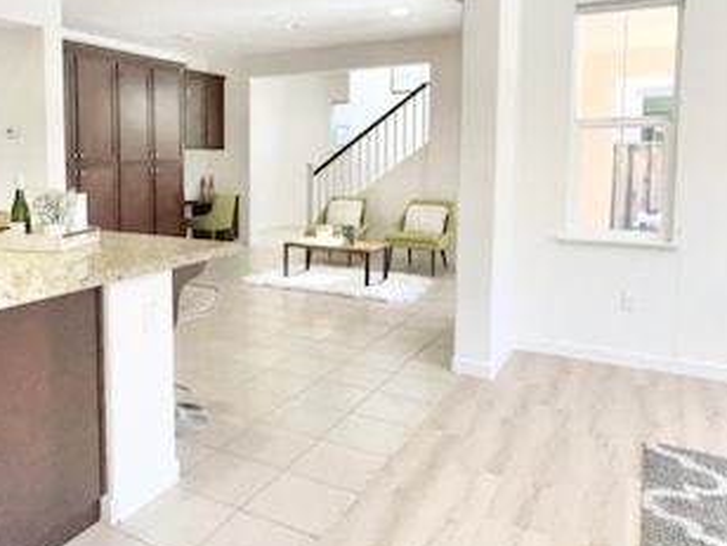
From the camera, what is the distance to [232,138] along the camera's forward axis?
340 inches

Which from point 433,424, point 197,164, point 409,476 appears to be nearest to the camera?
point 409,476

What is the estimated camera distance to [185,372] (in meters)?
3.66

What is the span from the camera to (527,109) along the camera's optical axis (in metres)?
4.12

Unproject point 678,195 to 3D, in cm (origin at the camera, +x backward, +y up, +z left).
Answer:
(-393, 48, -176)

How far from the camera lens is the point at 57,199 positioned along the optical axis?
2.32m

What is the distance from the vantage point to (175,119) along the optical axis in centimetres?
677

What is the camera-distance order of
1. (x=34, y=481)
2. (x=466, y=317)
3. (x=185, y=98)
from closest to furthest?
(x=34, y=481) < (x=466, y=317) < (x=185, y=98)

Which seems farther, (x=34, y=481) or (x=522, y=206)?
(x=522, y=206)

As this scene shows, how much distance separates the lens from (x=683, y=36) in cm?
376

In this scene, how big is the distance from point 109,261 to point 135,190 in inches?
177

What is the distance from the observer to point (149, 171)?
21.1 feet

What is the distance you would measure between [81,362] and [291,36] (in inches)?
234

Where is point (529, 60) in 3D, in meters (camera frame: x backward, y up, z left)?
(-4.04, 1.37, -1.01)

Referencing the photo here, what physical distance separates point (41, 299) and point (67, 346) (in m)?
0.26

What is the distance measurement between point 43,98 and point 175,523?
3716 mm

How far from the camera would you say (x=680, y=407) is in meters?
3.60

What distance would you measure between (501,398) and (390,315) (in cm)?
173

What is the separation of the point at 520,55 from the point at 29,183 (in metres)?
3.91

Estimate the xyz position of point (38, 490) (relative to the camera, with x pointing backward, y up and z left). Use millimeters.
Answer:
(-1892, -682, 1032)

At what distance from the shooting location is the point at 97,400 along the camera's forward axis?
6.84 feet

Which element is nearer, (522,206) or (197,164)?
(522,206)

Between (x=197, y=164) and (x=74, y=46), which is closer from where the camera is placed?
(x=74, y=46)
